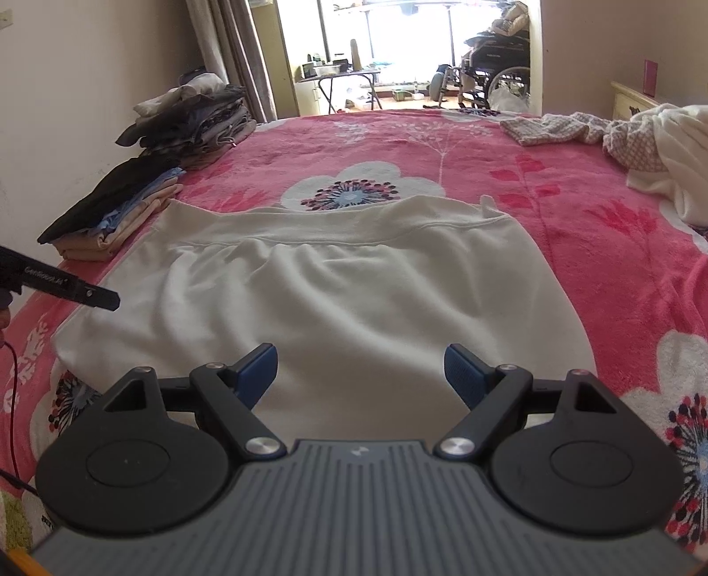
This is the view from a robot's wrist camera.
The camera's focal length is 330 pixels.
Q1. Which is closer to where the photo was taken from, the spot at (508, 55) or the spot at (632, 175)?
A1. the spot at (632, 175)

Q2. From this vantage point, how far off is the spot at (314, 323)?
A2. 25.7 cm

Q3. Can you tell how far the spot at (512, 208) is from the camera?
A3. 41.0 cm

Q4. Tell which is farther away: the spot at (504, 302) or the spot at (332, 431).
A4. the spot at (504, 302)

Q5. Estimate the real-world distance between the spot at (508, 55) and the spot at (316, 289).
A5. 212.7 cm

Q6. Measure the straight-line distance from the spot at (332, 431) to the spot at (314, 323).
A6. 9.0 cm

